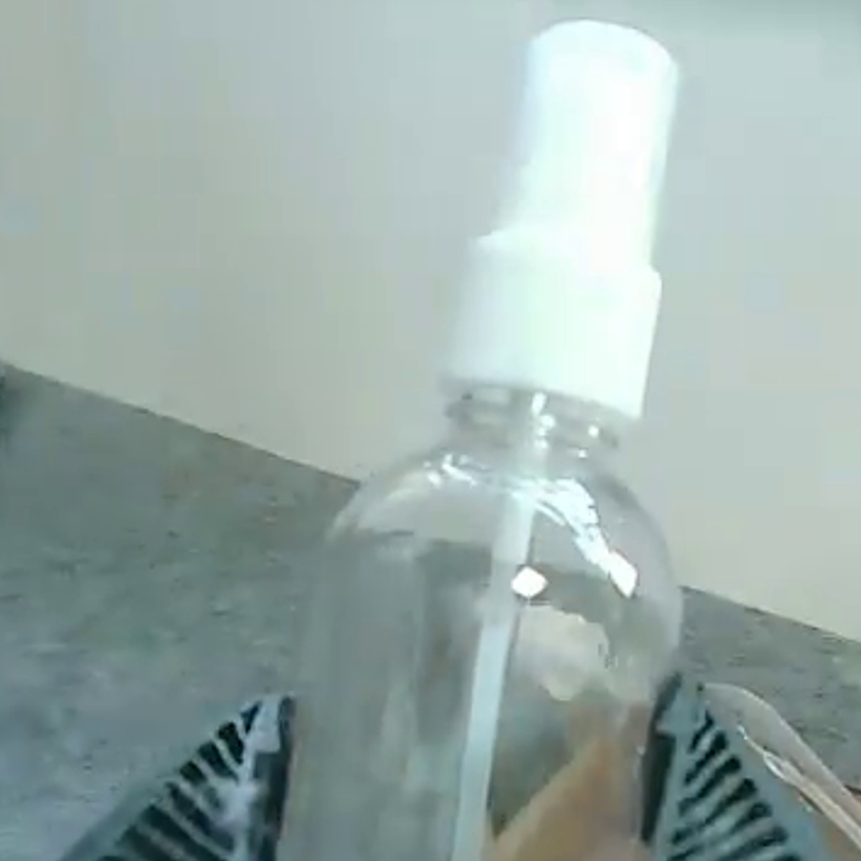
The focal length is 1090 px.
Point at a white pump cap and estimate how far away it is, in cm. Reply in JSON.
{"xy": [560, 285], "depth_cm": 13.8}
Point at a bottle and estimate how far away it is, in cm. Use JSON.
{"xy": [497, 621], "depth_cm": 12.9}
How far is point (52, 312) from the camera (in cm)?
53.9
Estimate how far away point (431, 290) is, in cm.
43.8
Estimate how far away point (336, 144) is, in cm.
43.6
